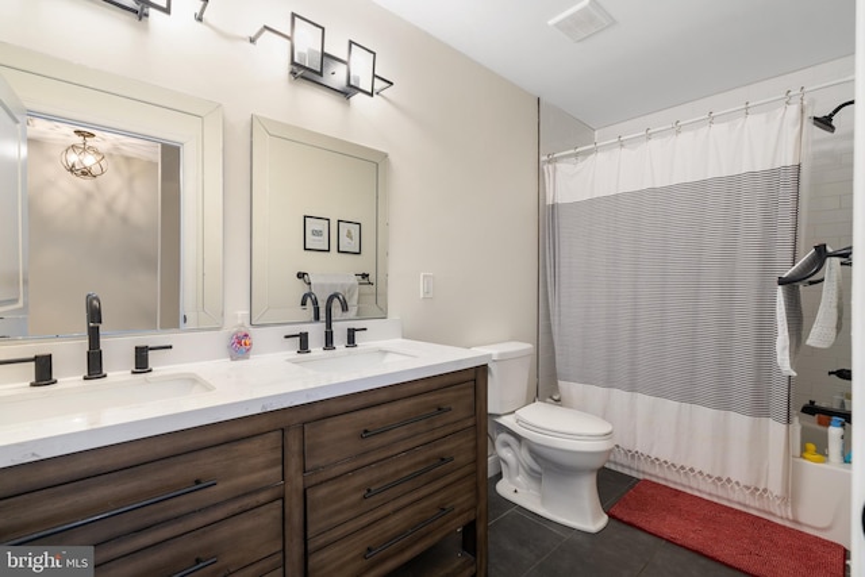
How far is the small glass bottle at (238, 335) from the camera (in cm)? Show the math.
Opposite edges: (240, 311), (240, 359)
Real span ≈ 16.9 cm
Span in the image = 359 - 311 = 48 px
Focal length ≈ 410 px
Depth = focal length · real span / span in the image = 410 · 16.9 / 48 = 144.4 cm
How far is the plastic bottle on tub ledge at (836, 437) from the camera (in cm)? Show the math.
Opposite edges: (836, 417), (835, 464)
Real span ≈ 22.1 cm
Span in the image = √((836 - 835)² + (464 - 417)²) = 47 px
Depth = focal length · real span / span in the image = 410 · 22.1 / 47 = 192.8 cm
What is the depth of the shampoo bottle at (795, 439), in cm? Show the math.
Opposite edges: (795, 415), (796, 457)
Real span ≈ 20.1 cm
Span in the image = √((796 - 795)² + (457 - 415)²) = 42 px
Depth = focal length · real span / span in the image = 410 · 20.1 / 42 = 196.2 cm
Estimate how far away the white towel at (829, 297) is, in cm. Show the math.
Opposite edges: (838, 257), (816, 348)
Real span ≈ 30.5 cm
Span in the image = √((838 - 816)² + (348 - 257)²) = 94 px
Depth = focal length · real span / span in the image = 410 · 30.5 / 94 = 133.0 cm
